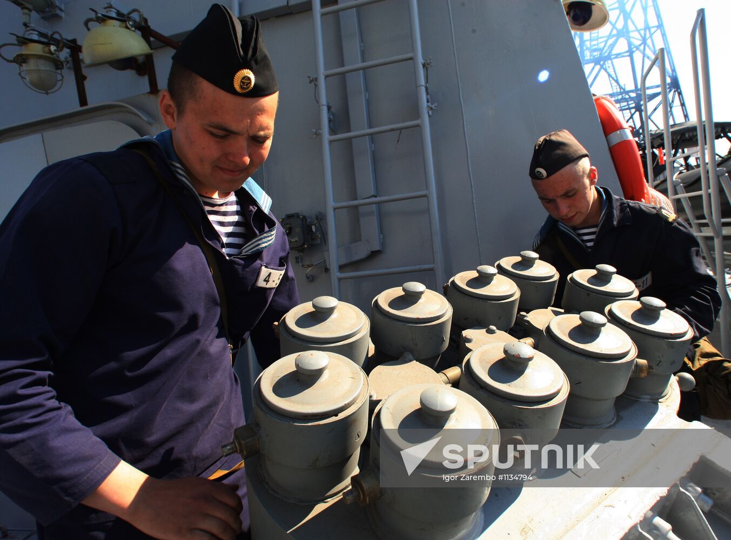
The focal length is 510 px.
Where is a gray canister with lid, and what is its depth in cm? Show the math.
Location: (310, 424)
Edges: (301, 501), (319, 351)
Size in pixels = sqrt((319 - 301)^2 + (501 - 351)^2) = 151 px
True size ≈ 22.7 cm
Distance from the camera = focal length * true size / size in pixels = 510 * 22.7 / 151 = 76.7 cm
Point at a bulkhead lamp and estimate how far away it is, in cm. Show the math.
Location: (114, 40)
Edges: (82, 49), (138, 33)
Size in pixels = sqrt((138 - 82)^2 + (49 - 33)^2) = 58 px
True size ≈ 24.4 cm
Distance from the camera = focal length * true size / size in pixels = 510 * 24.4 / 58 = 214.6 cm
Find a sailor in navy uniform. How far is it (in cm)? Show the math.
Location: (617, 235)
Edges: (531, 164), (718, 314)
Size in pixels = sqrt((718 - 531)^2 + (314 - 164)^2) = 240 px
True size ≈ 73.8 cm
Distance from the camera = focal length * true size / size in pixels = 510 * 73.8 / 240 = 156.8 cm
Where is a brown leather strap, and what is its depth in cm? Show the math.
Location: (202, 246)
Edges: (136, 148), (232, 364)
Size in pixels = sqrt((232 - 136)^2 + (364 - 148)^2) = 236 px
True size ≈ 44.5 cm
Distance from the camera = focal length * true size / size in pixels = 510 * 44.5 / 236 = 96.2 cm
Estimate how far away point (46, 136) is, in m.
2.615
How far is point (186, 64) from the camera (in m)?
0.878
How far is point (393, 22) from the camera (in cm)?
212.5
